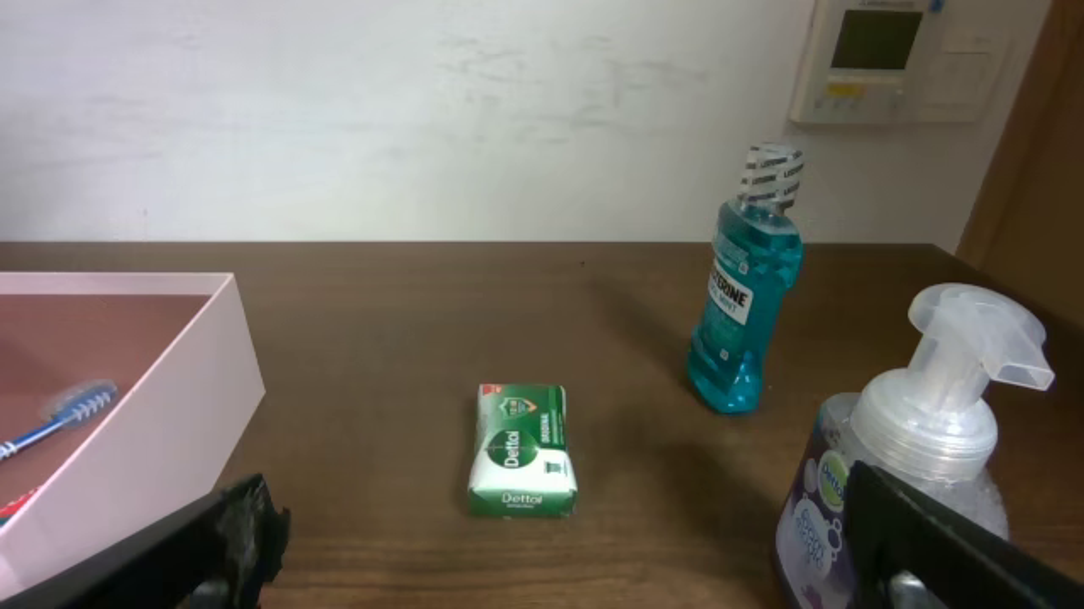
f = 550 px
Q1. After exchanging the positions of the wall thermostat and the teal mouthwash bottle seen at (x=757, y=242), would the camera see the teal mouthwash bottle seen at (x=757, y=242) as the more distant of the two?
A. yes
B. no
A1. A

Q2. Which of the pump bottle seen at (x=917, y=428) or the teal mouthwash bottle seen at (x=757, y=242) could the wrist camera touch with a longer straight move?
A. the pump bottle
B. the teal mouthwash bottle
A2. B

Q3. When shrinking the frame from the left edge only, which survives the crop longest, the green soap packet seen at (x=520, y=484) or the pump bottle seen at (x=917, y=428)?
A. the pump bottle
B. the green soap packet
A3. A

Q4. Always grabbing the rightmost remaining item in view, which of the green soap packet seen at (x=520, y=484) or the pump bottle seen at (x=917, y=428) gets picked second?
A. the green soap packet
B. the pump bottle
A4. A

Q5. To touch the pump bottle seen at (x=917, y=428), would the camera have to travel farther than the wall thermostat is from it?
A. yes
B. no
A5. B

